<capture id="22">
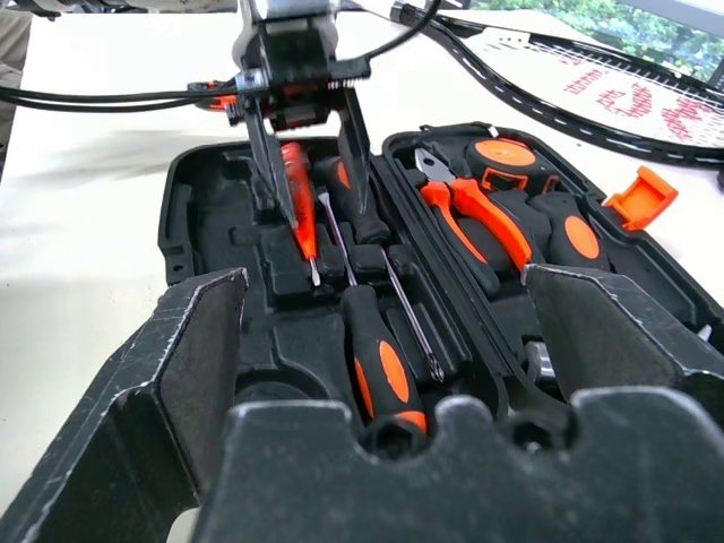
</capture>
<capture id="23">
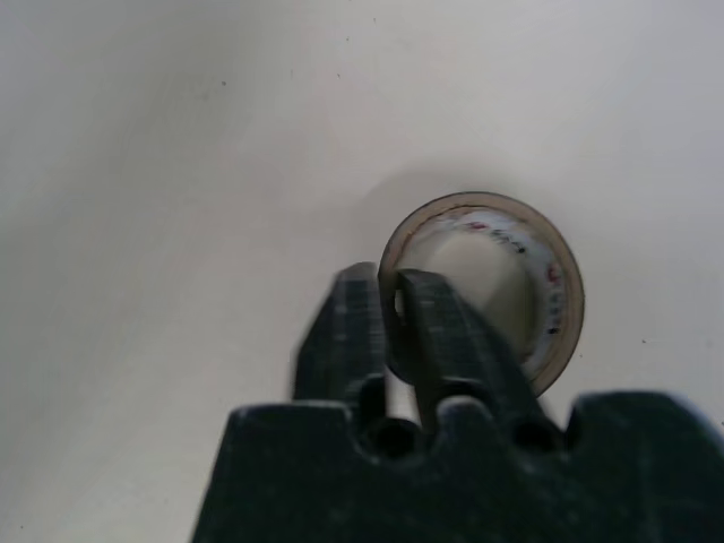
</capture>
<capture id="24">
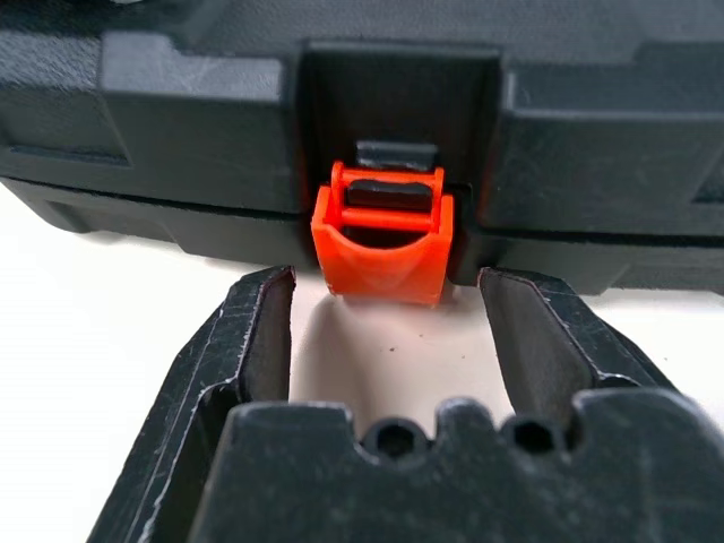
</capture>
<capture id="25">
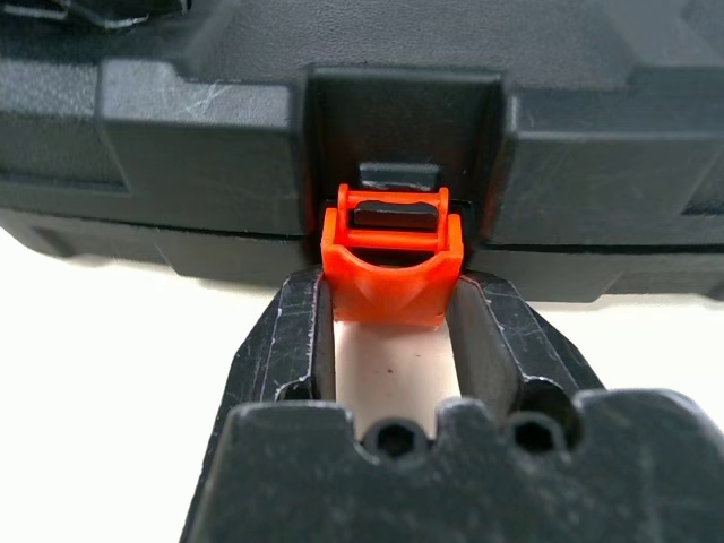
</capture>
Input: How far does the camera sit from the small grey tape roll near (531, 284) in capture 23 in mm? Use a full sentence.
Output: The small grey tape roll near (531, 284) in capture 23 sits 124 mm from the camera.
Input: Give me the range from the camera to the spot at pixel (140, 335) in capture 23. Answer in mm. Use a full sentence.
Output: Seen from the camera, the spot at pixel (140, 335) in capture 23 lies at a depth of 120 mm.
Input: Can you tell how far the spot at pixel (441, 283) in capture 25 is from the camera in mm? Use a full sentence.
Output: The camera is separated from the spot at pixel (441, 283) in capture 25 by 95 mm.
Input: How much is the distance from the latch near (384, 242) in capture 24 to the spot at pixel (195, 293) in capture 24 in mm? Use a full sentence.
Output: The distance of the latch near (384, 242) in capture 24 from the spot at pixel (195, 293) in capture 24 is about 60 mm.
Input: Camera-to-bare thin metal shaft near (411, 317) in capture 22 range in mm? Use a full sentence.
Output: The distance between the lens and the bare thin metal shaft near (411, 317) in capture 22 is 232 mm.
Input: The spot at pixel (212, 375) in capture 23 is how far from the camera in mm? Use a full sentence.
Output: The range from the camera to the spot at pixel (212, 375) in capture 23 is 119 mm.
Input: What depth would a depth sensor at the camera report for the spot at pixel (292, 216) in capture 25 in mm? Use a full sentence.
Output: The spot at pixel (292, 216) in capture 25 appears at a camera distance of 91 mm.
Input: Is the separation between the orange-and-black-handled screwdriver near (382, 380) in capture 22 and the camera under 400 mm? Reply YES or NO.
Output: YES.
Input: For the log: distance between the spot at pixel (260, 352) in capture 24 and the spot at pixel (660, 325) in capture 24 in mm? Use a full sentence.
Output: The Euclidean distance from the spot at pixel (260, 352) in capture 24 to the spot at pixel (660, 325) in capture 24 measures 105 mm.
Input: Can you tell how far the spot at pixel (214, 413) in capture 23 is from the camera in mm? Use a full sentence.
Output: By my estimate, the spot at pixel (214, 413) in capture 23 is 117 mm from the camera.
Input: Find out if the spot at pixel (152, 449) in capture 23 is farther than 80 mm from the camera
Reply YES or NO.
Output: YES.
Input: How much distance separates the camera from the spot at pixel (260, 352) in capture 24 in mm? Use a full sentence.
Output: The spot at pixel (260, 352) in capture 24 sits 71 mm from the camera.
